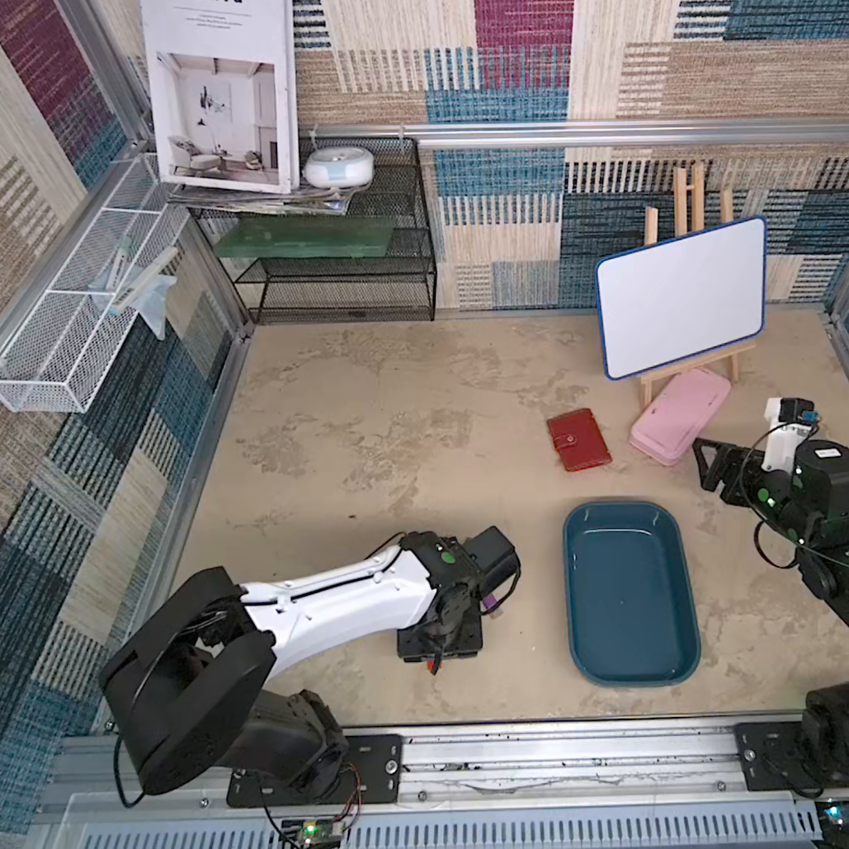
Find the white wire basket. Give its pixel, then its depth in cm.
(58, 359), 71.8 cm
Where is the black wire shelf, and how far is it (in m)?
(397, 287), 1.216 m
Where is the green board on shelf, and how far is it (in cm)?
(247, 236), 101.8 cm
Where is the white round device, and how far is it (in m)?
(325, 167), 0.879 m
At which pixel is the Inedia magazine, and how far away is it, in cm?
(226, 114), 81.0 cm
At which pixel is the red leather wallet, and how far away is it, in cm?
(582, 443), 103.1 cm
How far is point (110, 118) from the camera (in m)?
0.890
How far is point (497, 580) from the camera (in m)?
0.707
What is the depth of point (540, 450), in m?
1.035
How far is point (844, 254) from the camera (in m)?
1.183
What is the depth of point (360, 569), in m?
0.558
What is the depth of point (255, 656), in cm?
43.1
